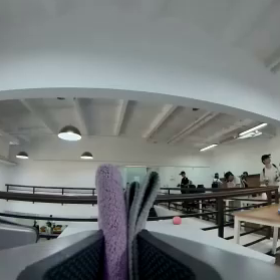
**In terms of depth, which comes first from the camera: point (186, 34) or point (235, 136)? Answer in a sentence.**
Point (186, 34) is closer to the camera.

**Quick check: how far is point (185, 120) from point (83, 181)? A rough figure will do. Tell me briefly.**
Roughly 470 centimetres in a straight line.

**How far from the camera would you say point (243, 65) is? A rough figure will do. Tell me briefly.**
Close to 252 centimetres.

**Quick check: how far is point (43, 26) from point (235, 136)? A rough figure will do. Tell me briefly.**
Somewhere around 644 centimetres.

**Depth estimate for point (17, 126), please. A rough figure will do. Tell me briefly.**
501 centimetres from the camera.

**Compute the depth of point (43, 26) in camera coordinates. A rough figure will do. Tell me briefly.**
About 176 centimetres from the camera.

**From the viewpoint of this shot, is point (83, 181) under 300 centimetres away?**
nope

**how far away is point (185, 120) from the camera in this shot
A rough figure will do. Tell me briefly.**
Around 584 centimetres.

